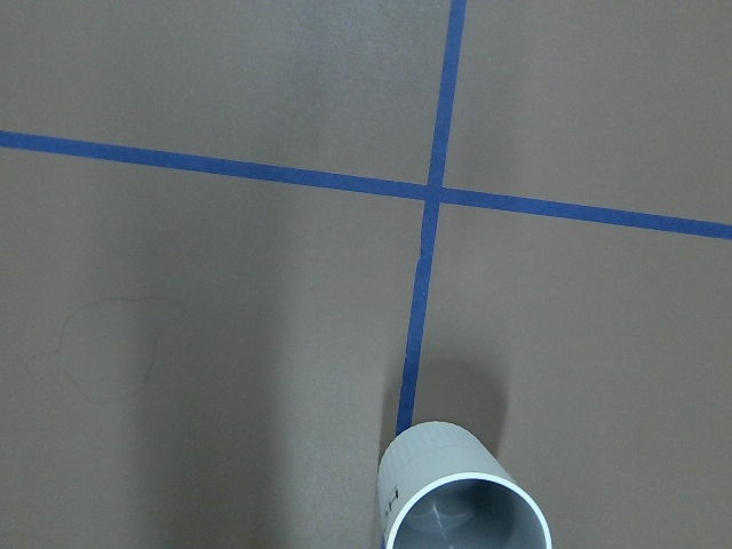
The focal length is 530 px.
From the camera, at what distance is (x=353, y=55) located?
1.131 ft

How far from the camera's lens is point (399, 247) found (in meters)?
0.348

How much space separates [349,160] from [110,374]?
208 mm

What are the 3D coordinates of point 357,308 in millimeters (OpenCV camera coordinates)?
(-7, 23, 348)

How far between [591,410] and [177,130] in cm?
33.0

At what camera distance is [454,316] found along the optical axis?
13.81 inches

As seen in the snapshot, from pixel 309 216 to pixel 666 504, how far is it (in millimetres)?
311

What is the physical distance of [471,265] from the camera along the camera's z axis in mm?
351

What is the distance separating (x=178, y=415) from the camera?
344 mm

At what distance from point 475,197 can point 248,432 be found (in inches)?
8.45

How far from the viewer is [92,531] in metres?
0.342

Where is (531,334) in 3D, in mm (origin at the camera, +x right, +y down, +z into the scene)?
(109, 41, 353)

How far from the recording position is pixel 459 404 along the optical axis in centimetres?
35.2

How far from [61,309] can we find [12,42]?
0.173m

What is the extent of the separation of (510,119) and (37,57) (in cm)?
30.8

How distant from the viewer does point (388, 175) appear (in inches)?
13.66

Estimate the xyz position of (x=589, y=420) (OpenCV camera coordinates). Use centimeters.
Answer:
(15.0, 9.9, 35.6)

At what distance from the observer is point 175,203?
34.1 centimetres
